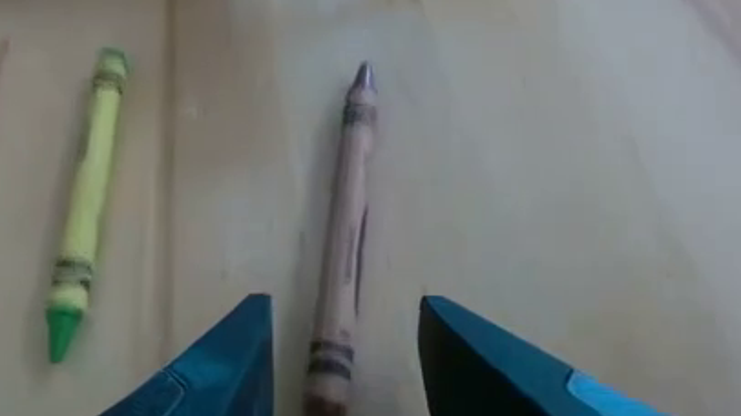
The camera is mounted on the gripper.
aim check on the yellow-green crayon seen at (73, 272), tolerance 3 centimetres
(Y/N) N
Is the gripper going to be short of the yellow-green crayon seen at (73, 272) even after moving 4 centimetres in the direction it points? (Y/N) N
